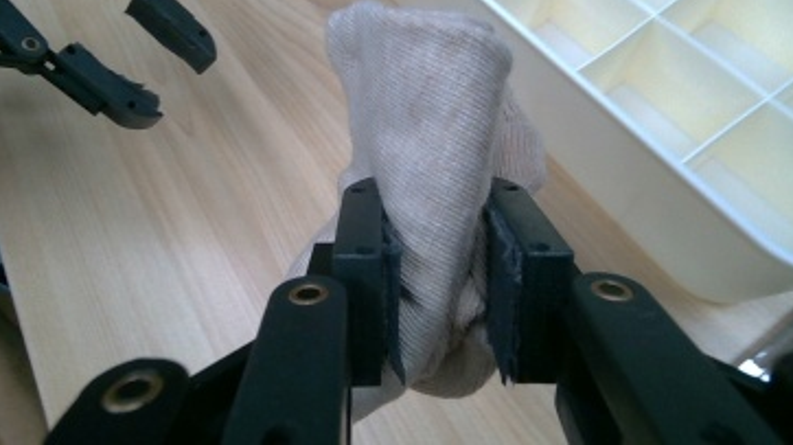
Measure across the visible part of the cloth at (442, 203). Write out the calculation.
Physical span ≈ 7.2 cm
Opposite edges: (428, 11), (456, 396)
Apparent span = √((456 − 428)² + (396 − 11)²) = 386 px
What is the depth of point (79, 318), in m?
0.243
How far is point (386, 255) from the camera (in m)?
0.078
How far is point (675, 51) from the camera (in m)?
0.210
